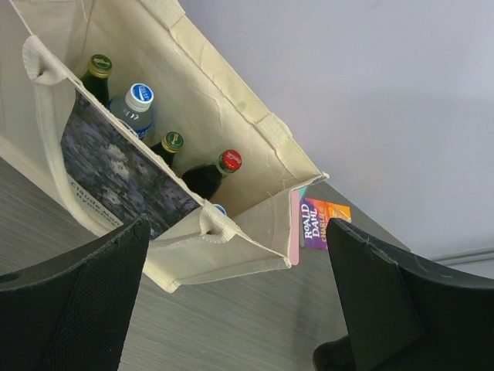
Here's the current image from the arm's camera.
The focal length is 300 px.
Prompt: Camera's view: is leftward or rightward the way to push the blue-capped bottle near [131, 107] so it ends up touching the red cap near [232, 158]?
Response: rightward

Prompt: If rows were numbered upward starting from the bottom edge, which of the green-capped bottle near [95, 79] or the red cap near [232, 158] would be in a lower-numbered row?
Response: the red cap

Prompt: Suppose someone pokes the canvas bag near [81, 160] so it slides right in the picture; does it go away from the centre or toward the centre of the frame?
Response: toward the centre

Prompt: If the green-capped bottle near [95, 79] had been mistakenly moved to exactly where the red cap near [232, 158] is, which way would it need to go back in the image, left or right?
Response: left

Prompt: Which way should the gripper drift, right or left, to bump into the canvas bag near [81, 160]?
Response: left

